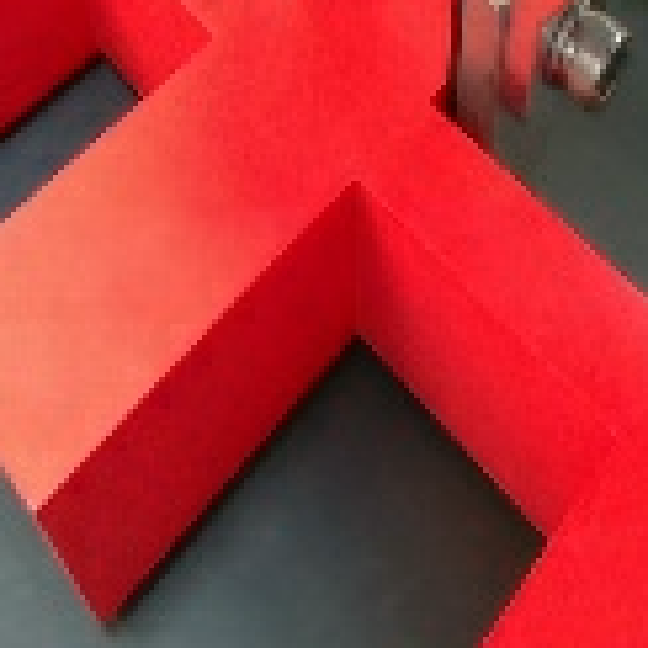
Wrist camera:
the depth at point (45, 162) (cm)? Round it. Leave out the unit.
17
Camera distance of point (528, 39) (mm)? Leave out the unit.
121
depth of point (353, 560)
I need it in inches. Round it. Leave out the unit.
5
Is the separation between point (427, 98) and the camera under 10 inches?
Yes.
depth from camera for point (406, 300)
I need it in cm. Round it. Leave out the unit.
13
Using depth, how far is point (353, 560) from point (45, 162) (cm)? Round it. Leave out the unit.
9
